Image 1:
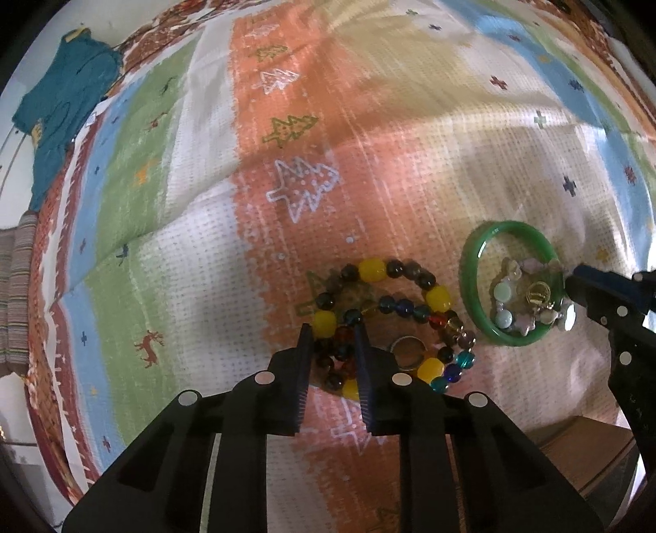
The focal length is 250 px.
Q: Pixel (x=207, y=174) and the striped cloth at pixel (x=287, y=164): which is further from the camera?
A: Pixel (x=207, y=174).
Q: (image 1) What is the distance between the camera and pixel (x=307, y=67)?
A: Roughly 17.3 cm.
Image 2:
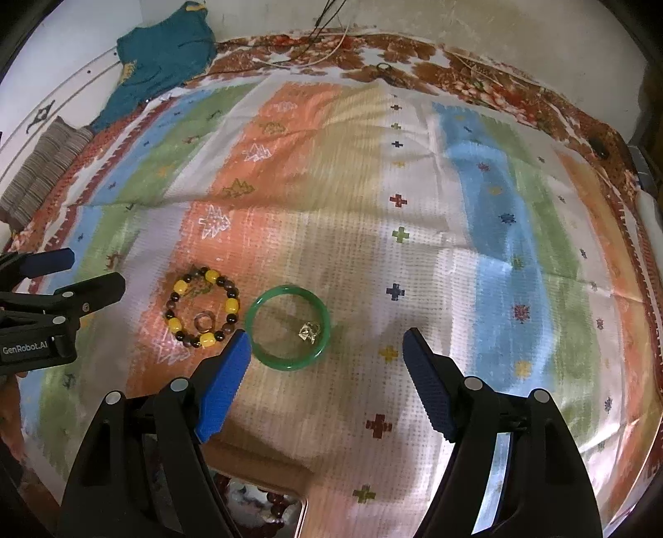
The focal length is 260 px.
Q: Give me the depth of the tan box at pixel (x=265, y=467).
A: Roughly 14.6 cm.
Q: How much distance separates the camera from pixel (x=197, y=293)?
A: Roughly 22.4 cm.
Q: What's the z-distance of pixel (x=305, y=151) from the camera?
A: Roughly 31.6 cm.
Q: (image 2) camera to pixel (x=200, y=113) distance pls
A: Roughly 39.0 cm.
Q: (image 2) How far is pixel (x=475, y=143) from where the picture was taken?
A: Roughly 34.4 cm.
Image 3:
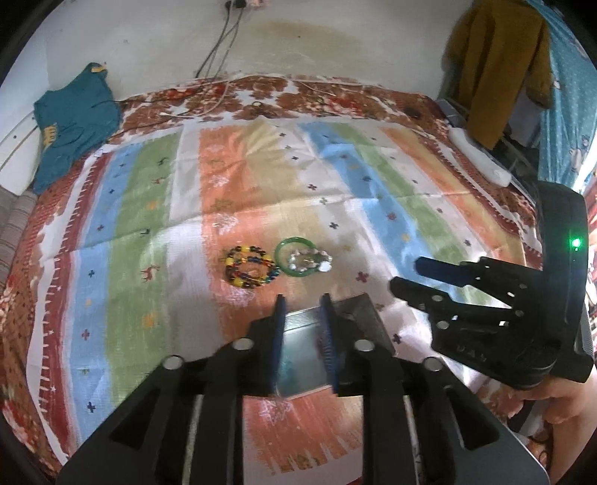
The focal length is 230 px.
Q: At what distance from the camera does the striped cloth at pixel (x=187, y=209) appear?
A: Roughly 39.7 cm.
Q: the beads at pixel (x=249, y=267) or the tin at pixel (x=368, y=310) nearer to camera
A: The tin.
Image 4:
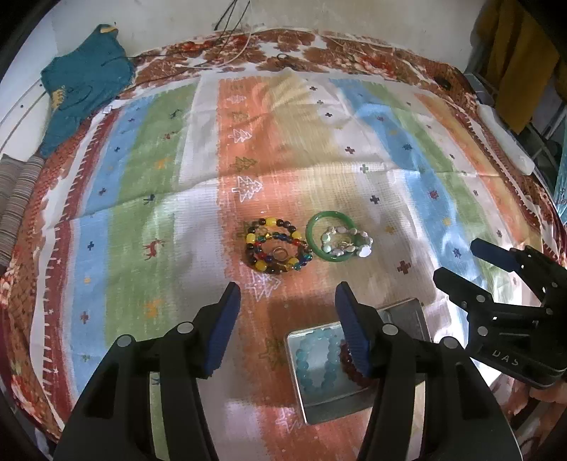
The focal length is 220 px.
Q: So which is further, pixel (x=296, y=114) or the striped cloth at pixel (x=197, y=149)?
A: Pixel (x=296, y=114).
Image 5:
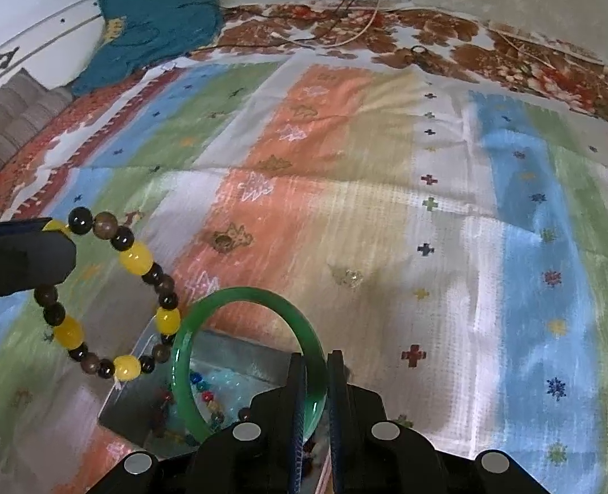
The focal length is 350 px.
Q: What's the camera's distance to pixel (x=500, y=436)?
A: Roughly 20.5 cm.
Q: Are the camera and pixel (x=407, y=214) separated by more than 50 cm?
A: No.
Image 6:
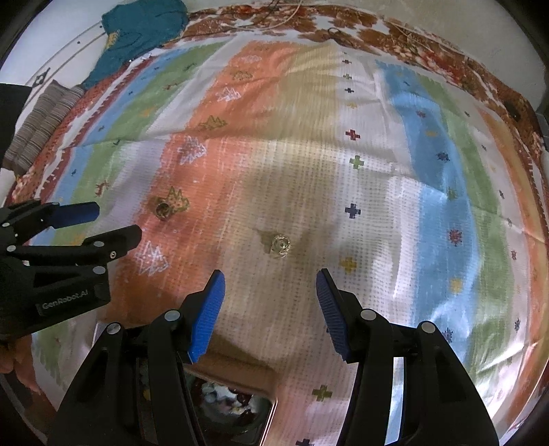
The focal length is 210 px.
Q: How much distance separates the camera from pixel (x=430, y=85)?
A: Roughly 32.1 cm.
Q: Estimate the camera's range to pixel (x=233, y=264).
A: Roughly 19.2 cm.
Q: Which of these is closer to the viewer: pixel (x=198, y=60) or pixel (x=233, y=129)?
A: Pixel (x=233, y=129).
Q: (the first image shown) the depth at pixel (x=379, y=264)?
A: Roughly 12.9 cm.
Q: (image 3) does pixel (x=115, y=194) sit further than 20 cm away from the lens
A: Yes.
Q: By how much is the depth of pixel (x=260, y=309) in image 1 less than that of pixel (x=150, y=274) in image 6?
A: 5.2 cm.
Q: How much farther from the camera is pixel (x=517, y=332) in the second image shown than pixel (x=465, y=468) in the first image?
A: 15.2 cm.
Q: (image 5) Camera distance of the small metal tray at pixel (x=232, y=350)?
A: Roughly 23.1 cm.
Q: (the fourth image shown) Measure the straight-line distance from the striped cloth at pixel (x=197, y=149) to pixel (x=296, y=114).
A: Roughly 21.4 cm.
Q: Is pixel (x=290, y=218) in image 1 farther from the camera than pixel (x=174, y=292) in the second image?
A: No.
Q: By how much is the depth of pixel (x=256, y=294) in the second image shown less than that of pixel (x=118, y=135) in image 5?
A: 31.3 cm.
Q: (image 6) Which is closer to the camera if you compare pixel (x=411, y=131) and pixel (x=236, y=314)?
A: Pixel (x=236, y=314).
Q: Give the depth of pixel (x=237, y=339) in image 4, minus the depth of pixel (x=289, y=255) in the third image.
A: -16.3 cm.
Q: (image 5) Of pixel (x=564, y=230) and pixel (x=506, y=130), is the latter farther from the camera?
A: Yes.
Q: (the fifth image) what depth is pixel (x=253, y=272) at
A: Roughly 32.9 cm.
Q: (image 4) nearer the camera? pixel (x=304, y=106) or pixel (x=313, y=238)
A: Pixel (x=313, y=238).
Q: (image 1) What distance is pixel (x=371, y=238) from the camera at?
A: Roughly 13.7 cm.
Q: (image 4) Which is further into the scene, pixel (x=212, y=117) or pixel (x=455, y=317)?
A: Pixel (x=212, y=117).
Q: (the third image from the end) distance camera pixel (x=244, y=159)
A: Roughly 34.1 cm.
